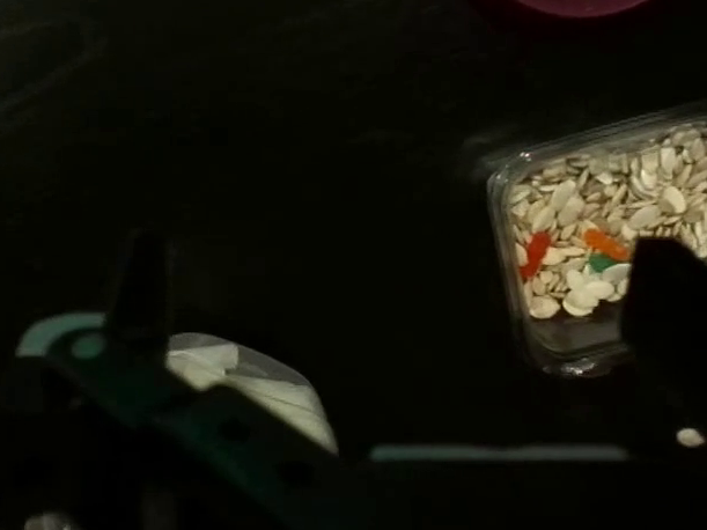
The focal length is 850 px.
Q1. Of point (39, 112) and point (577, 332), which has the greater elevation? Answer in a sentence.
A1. It's point (577, 332).

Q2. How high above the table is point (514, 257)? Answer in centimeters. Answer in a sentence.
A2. Its height is 2.3 cm.

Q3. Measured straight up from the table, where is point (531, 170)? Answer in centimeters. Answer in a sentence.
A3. It's 2.6 cm up.

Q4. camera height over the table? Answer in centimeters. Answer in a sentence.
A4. It's 53.3 cm up.

